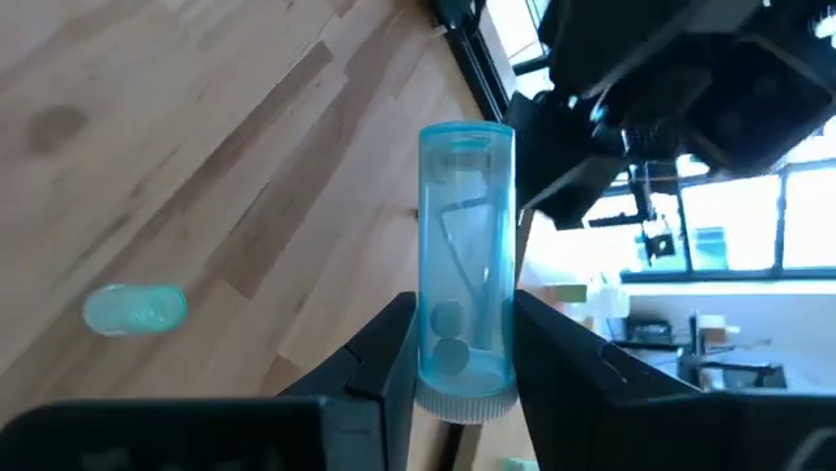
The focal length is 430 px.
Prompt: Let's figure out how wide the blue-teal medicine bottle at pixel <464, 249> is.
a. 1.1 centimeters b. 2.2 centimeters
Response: b.

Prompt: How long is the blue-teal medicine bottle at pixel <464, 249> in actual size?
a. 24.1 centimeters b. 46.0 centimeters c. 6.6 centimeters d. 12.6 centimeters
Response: c.

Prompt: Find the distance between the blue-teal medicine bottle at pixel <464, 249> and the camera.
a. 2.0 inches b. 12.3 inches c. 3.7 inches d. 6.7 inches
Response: c.

